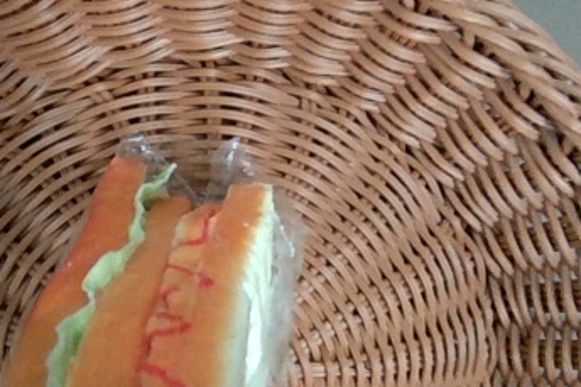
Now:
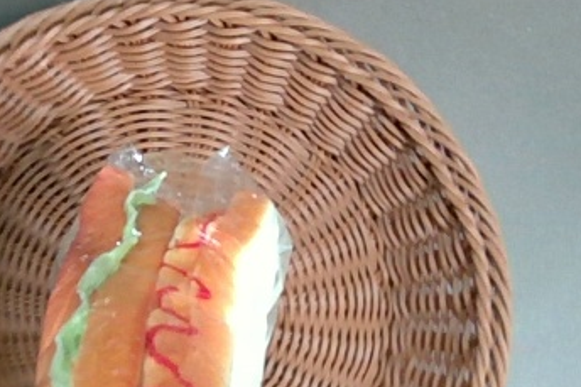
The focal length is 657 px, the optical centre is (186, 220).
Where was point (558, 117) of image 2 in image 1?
out of view
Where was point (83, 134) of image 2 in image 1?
[142, 101]
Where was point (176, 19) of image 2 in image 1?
out of view
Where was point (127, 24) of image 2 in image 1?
out of view
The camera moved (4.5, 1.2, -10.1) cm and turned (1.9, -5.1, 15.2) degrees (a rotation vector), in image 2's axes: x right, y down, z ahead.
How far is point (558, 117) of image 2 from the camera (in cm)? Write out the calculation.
In image 1: out of view, so can't triangulate
Estimated depth ≈ 33.6 cm
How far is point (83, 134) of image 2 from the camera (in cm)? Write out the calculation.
In image 1: (142, 101)
Lens distortion: small
Corrected for the turn = (142, 101) rotated by (-1.9, 5.1, -15.2) degrees = (173, 131)
Shift in x = 173 - 83 = 90 px
Pixels from centre = 173 - 186 = -13 px
Depth = (focal length * move right - pixels from centre * move ahead) / shift = (657 * 4.5 - (-13) * (-10.1)) / 90 = (2956.5 - 131.3) / 90 = 2825.2 / 90 = 31.4 cm
